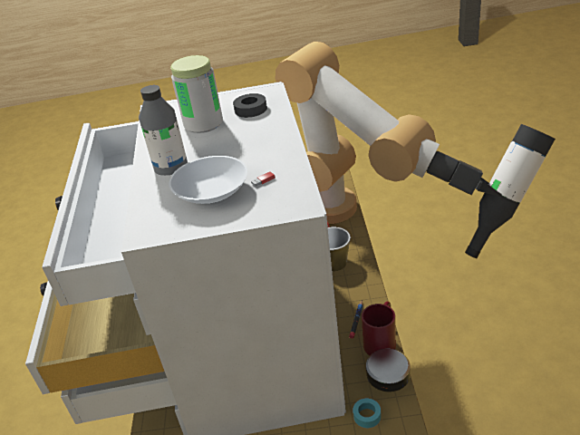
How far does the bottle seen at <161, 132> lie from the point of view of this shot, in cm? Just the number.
95

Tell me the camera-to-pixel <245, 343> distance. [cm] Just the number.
99

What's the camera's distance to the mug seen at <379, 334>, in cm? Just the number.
120

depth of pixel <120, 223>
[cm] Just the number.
106

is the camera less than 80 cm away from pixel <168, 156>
no

